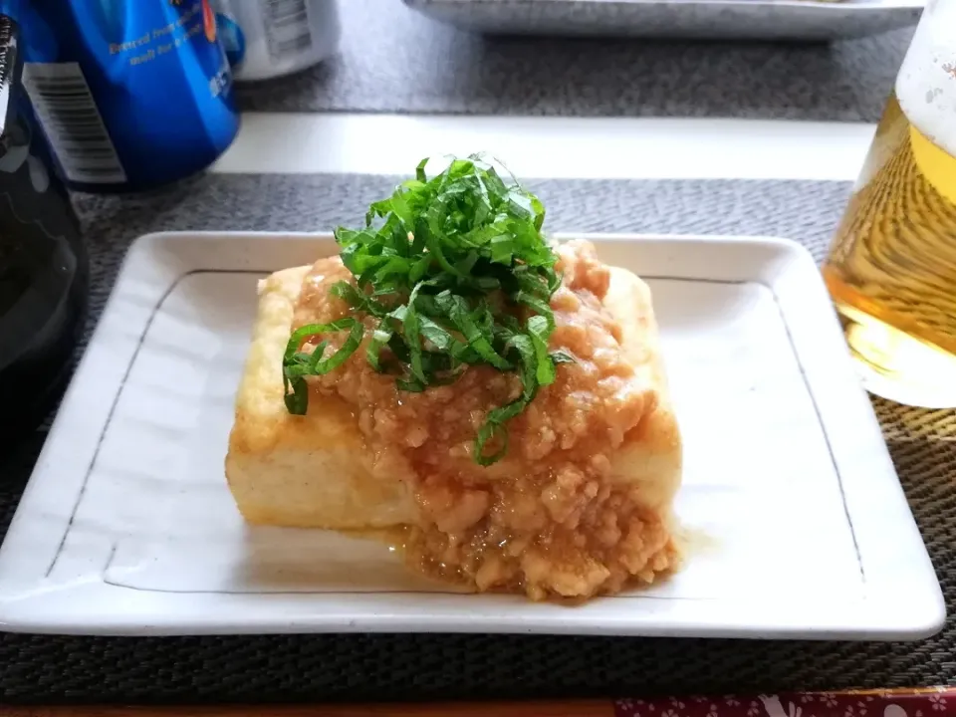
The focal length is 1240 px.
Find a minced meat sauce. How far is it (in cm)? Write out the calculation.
Location: (539, 469)
Edges: (306, 281), (661, 571)
Size in pixels = √((661 − 306)² + (571 − 281)²) = 458 px
Physical size ≈ 10.5 cm
Depth = focal length × physical size ÷ size in pixels = 1240 × 10.5 ÷ 458 = 28.4 cm
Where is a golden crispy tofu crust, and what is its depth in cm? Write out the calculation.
Location: (338, 450)
Edges: (230, 446), (668, 406)
Size in pixels = √((668 − 230)² + (446 − 406)²) = 440 px
Physical size ≈ 10.4 cm
Depth = focal length × physical size ÷ size in pixels = 1240 × 10.4 ÷ 440 = 29.3 cm
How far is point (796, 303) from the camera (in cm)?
33.7
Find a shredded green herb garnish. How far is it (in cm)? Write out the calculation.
Location: (444, 290)
Edges: (292, 412), (540, 203)
Size in pixels = √((540 − 292)² + (412 − 203)²) = 324 px
Physical size ≈ 7.6 cm
Depth = focal length × physical size ÷ size in pixels = 1240 × 7.6 ÷ 324 = 29.1 cm
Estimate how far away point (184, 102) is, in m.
0.380
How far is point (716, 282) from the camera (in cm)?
35.0
